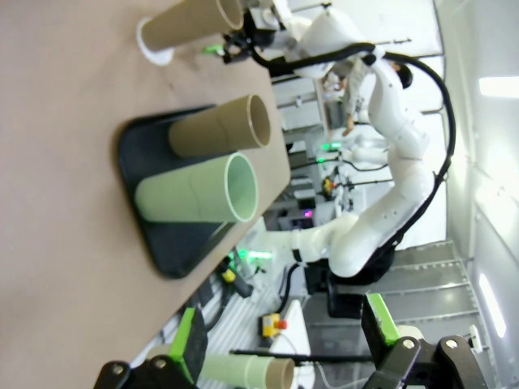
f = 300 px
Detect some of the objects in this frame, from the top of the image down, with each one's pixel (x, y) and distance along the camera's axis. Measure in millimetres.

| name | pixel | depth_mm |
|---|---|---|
| brown cardboard tube | [186, 21] | 379 |
| brown cardboard tube | [243, 122] | 406 |
| black tray | [144, 150] | 426 |
| light green cup | [224, 189] | 325 |

